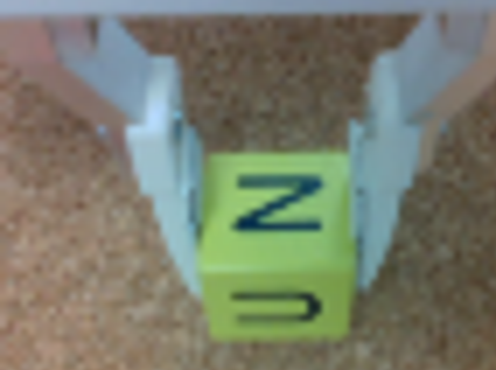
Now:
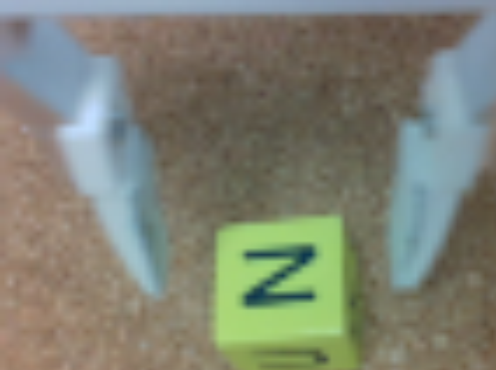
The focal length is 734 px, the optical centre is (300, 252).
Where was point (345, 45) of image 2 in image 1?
[257, 74]
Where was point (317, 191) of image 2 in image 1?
hidden
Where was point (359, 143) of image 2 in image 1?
hidden
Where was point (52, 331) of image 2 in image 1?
out of view
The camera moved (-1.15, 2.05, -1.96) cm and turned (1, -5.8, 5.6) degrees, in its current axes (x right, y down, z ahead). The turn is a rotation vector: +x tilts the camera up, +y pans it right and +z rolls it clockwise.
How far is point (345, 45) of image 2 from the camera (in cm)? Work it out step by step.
Match in image 1: (257, 74)
Lens distortion: small
Corrected for the turn = (257, 74) rotated by (-1, 5.8, -5.6) degrees = (315, 89)
Parallax in y = 89 − 45 = 44 px
Pixels from centre = 89 − 252 = -163 px
Depth = (focal length × move down − pixels from centre × move ahead) / parallax = (734 × 2.05 − (-163) × (-1.96)) / 44 = (1504.7 − 319.48) / 44 = 1185.22 / 44 = 26.9 cm
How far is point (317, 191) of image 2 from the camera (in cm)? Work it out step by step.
Match in image 1: hidden, so can't triangulate
Depth ≈ 24.3 cm
